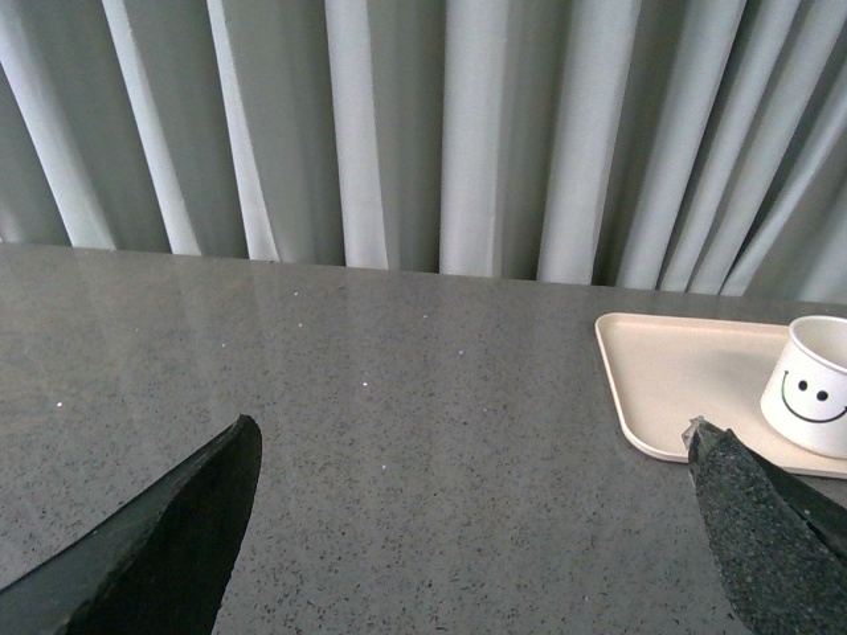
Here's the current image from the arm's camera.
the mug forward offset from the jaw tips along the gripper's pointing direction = 25 centimetres
